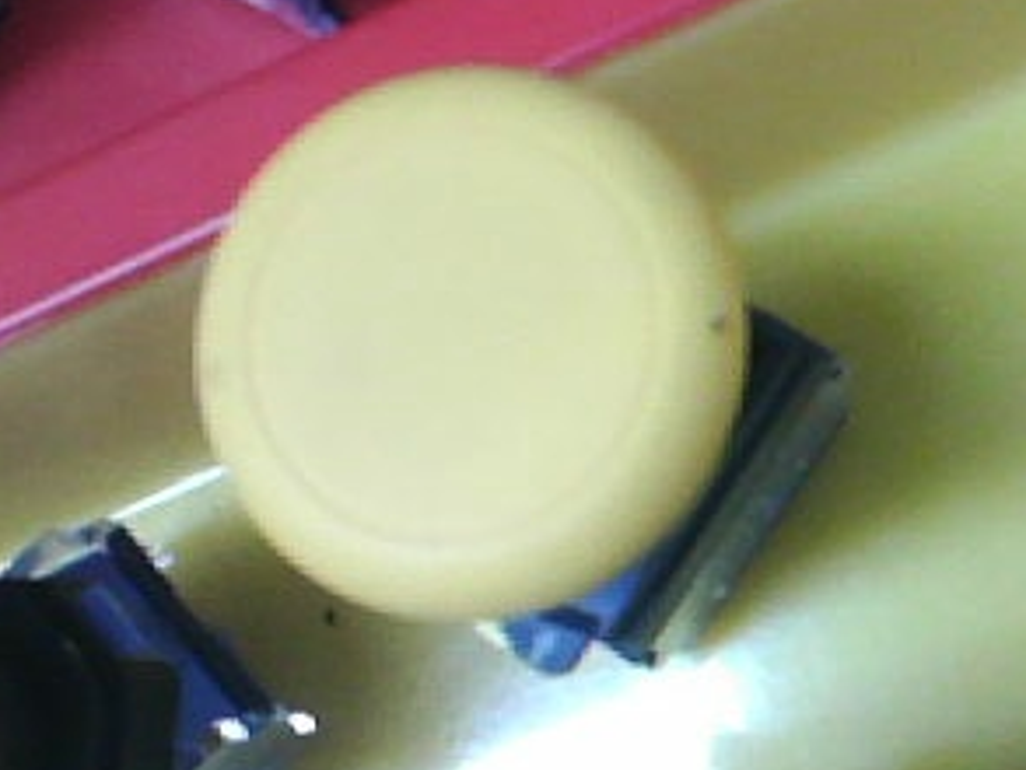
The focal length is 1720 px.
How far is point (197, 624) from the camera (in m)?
0.182
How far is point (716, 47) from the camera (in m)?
0.173
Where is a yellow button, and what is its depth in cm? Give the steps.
Position in the image: (477, 295)
Edges: (230, 464), (715, 221)
Size in the image = √((715 - 230)² + (464 - 221)²) = 542 px
Real size ≈ 3.8 cm
Depth = focal length × real size / size in the image = 1720 × 3.8 / 542 = 12.1 cm
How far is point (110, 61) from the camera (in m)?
0.207
